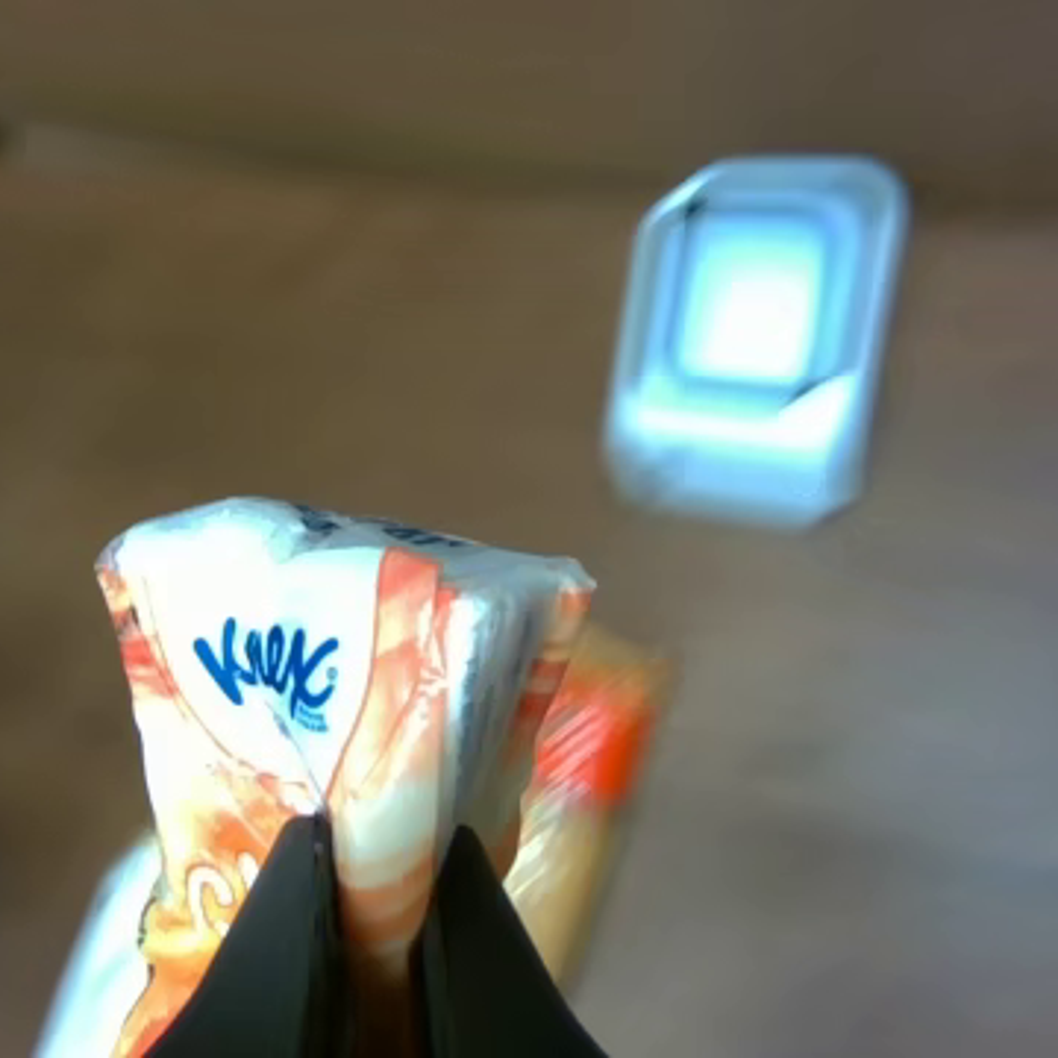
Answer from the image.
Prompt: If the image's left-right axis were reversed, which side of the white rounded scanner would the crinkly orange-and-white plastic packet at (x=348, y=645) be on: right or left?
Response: right

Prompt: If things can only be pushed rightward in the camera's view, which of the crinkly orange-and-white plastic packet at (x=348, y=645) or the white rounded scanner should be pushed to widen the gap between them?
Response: the white rounded scanner

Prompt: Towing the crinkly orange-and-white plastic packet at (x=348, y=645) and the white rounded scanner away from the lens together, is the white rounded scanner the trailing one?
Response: no

